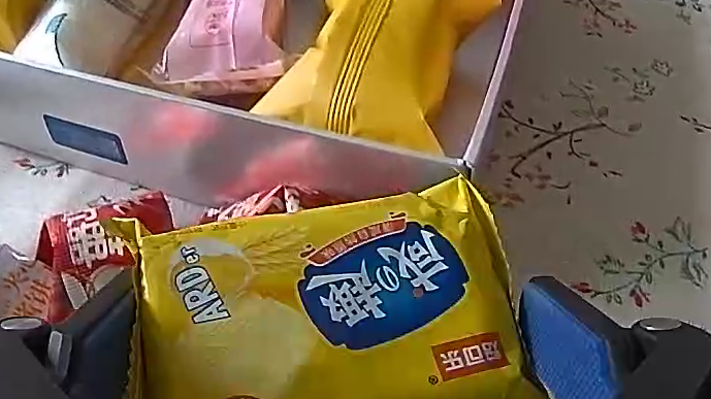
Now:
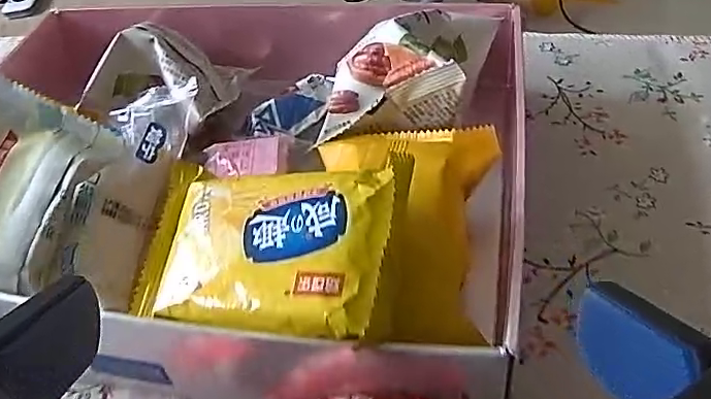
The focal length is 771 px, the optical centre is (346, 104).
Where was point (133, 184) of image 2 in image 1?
out of view
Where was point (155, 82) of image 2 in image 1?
out of view
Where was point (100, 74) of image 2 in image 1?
out of view
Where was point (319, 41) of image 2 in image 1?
out of view
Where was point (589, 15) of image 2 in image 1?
out of view
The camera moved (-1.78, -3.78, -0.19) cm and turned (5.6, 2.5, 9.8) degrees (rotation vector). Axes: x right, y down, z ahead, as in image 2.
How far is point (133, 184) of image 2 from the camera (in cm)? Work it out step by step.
Same point in image 1: out of view, so can't triangulate
Estimated depth ≈ 29.7 cm
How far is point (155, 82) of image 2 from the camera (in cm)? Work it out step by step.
Same point in image 1: out of view, so can't triangulate
Estimated depth ≈ 34.5 cm
